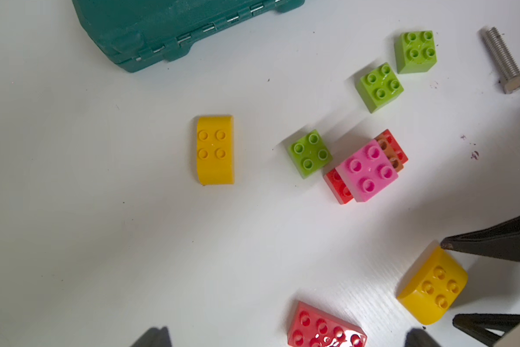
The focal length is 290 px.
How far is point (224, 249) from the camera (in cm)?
27.4
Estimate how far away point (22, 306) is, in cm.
26.4
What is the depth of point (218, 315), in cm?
26.7
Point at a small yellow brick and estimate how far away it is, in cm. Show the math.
Location: (437, 283)
Edges: (412, 314), (456, 261)
Span in the image = sqrt((456 - 412)^2 + (314 - 261)^2) = 69 px
Real span: about 5.9 cm
Distance from the camera = focal length * real span / span in the image = 290 * 5.9 / 69 = 24.8 cm
